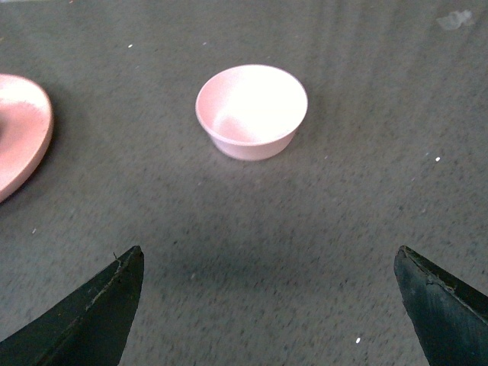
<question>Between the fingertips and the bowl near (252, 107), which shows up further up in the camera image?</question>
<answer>the bowl near (252, 107)</answer>
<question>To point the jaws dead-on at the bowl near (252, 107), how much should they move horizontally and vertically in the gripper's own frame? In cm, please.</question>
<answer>0.1 centimeters right; 3.4 centimeters down</answer>
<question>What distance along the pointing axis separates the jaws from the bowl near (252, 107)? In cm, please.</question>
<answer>30.3 centimeters</answer>
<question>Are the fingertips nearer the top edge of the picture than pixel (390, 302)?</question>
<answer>yes</answer>
